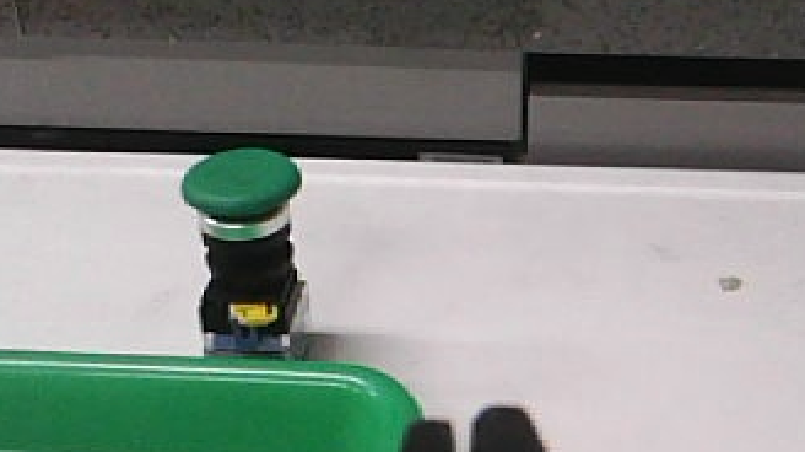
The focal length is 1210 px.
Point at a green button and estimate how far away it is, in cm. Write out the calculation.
Pixel: (241, 244)
Endpoints: (239, 151), (244, 352)
Apparent size = √((244 − 239)² + (352 − 151)²) = 201 px
True size ≈ 6.6 cm
Depth = focal length × true size / apparent size = 1210 × 6.6 / 201 = 39.7 cm
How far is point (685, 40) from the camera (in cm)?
50.6
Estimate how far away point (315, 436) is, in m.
0.375
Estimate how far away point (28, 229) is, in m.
0.512
